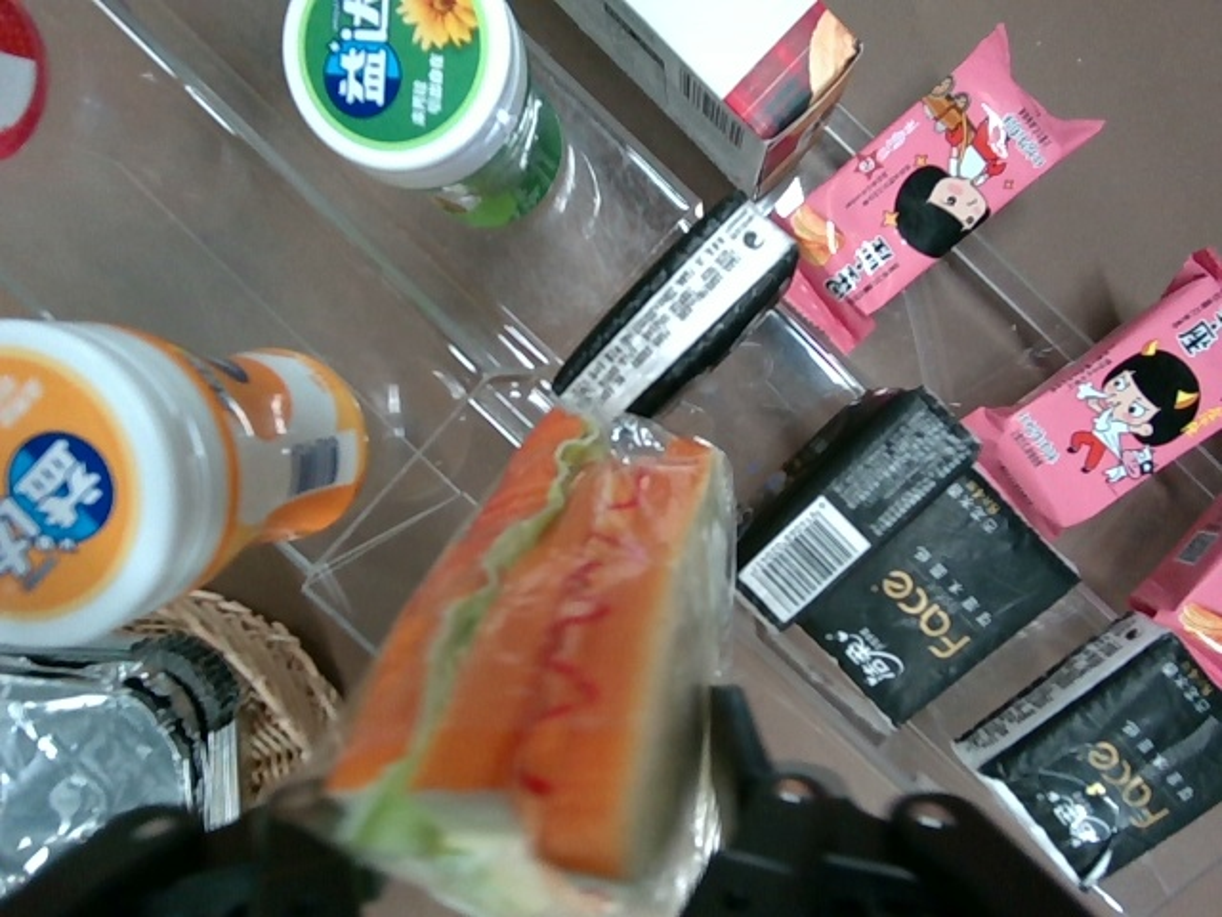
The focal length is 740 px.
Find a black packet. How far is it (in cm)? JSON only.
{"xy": [678, 308], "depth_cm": 19.6}
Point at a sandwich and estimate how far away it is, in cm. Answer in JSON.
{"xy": [556, 652], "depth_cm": 11.1}
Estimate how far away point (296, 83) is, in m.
0.17
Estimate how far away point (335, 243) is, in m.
0.34
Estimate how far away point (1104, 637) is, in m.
0.24
